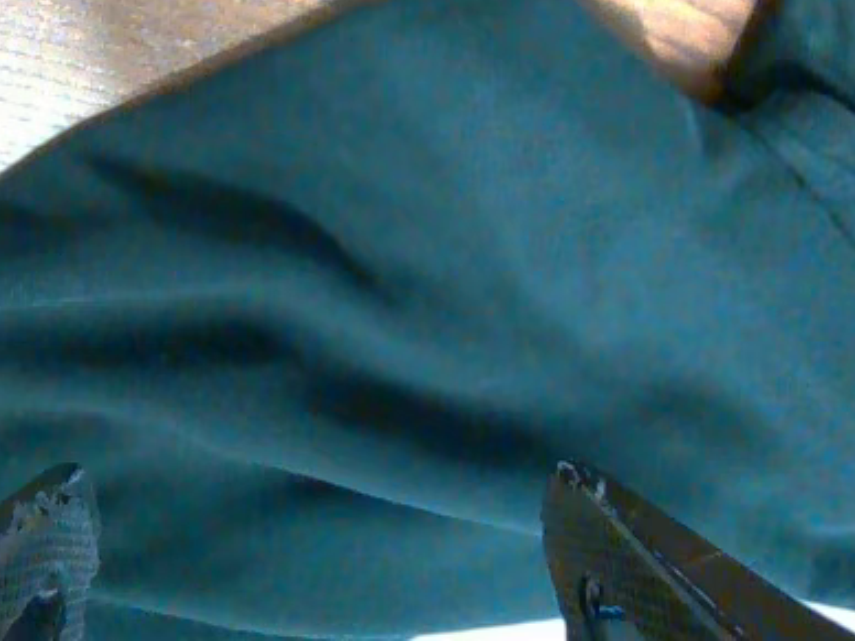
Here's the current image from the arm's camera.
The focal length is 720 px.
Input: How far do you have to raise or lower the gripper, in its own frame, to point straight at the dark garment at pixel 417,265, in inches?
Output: 1.6 inches down
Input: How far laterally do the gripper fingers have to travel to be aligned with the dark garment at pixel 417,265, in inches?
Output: 1.3 inches right
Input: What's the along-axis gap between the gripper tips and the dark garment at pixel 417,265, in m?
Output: 0.143 meters
